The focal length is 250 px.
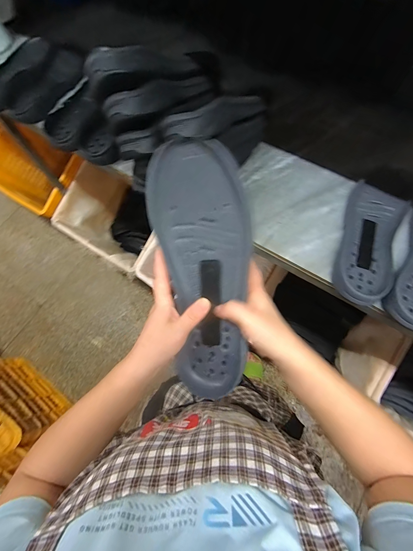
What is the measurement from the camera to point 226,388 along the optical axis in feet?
1.072

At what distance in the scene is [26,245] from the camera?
63.40 inches

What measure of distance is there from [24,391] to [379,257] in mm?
1426

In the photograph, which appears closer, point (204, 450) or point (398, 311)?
point (204, 450)

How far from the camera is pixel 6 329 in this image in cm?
143.3

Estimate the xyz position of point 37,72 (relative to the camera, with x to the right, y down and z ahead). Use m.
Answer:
(-0.465, -0.558, 0.697)

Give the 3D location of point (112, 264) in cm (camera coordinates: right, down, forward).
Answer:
(-39.3, -4.5, 105.8)

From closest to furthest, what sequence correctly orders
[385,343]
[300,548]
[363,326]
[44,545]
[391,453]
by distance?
1. [300,548]
2. [44,545]
3. [391,453]
4. [385,343]
5. [363,326]

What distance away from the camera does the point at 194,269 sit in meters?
0.318

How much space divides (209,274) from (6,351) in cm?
159.4

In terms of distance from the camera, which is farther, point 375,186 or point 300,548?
point 375,186

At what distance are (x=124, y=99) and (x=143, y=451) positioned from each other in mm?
471

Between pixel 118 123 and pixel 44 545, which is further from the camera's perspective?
pixel 118 123

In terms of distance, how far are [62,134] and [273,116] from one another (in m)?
0.512

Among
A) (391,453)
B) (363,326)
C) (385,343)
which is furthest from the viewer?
(363,326)

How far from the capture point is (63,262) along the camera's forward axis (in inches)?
62.02

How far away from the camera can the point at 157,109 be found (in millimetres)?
426

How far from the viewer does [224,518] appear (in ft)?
0.629

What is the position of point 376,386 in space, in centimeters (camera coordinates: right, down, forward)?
(54.6, 35.6, 81.4)

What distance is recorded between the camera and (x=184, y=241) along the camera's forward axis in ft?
1.007

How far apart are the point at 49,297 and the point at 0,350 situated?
0.364 m

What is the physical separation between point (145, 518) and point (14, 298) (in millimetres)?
1686

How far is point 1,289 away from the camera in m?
1.520
